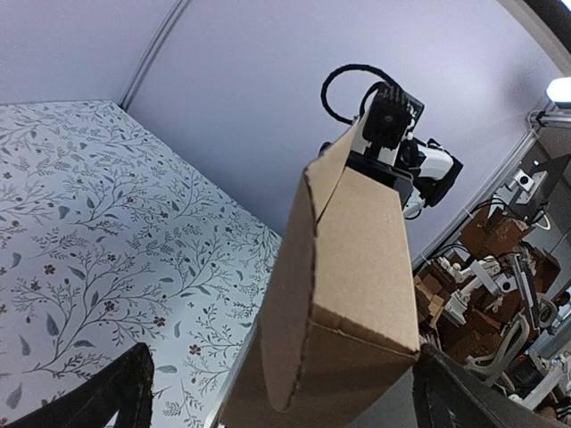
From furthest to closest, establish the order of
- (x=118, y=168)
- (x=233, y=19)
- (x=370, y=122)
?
1. (x=233, y=19)
2. (x=118, y=168)
3. (x=370, y=122)

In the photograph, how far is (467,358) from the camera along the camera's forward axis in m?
1.485

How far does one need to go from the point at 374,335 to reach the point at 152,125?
0.958 metres

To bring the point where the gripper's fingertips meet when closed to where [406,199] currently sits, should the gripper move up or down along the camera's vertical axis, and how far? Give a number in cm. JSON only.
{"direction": "up", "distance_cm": 6.2}

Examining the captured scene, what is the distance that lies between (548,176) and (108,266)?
38.94 inches

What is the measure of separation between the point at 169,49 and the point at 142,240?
2.108 ft

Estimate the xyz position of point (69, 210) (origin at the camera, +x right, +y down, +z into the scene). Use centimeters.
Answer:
(-34.5, 0.2, 40.9)

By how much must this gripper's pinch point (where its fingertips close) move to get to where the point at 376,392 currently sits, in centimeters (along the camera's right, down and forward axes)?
(3.5, 1.6, 0.4)

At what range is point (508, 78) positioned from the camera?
62.2 cm

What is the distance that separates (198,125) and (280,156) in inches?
10.37

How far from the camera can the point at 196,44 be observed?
78.4cm

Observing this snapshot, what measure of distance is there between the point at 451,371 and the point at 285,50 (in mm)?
821

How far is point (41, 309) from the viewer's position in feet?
0.882

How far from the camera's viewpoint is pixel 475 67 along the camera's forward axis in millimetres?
641

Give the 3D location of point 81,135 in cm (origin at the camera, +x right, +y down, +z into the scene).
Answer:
(-45.9, -16.8, 57.8)

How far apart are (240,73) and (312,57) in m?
0.204

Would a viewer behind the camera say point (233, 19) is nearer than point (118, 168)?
No

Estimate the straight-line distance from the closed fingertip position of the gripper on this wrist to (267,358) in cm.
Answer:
1.5

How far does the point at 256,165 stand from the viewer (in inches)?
33.09

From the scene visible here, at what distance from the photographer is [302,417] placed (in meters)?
0.109

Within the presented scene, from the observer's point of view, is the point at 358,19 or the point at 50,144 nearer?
the point at 50,144

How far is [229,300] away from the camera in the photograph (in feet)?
1.673

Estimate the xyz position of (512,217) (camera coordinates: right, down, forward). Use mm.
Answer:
(659, 22, 703)

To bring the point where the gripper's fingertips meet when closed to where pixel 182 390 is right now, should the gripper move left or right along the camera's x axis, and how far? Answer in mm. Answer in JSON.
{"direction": "left", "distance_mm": 124}

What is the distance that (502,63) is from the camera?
2.022 feet

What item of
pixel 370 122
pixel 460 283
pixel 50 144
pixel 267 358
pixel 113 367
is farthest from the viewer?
pixel 460 283

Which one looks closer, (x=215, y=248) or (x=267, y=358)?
(x=267, y=358)
